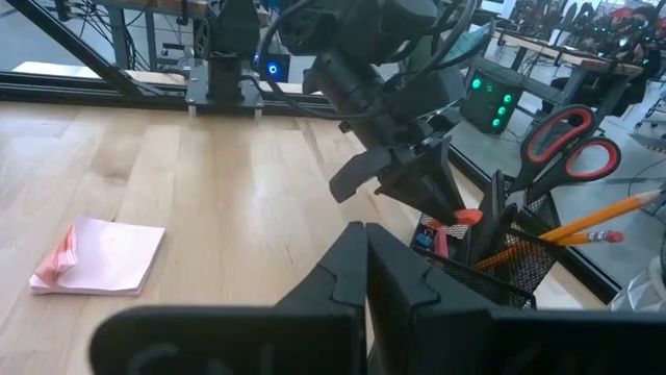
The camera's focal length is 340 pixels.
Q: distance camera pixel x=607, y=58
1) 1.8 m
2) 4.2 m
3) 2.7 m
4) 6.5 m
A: 3)
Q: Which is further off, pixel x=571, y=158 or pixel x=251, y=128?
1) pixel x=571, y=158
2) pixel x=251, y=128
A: 2)
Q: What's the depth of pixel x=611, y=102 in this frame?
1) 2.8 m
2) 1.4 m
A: 1)
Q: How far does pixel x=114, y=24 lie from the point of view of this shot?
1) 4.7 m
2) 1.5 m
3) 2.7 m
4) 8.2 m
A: 2)
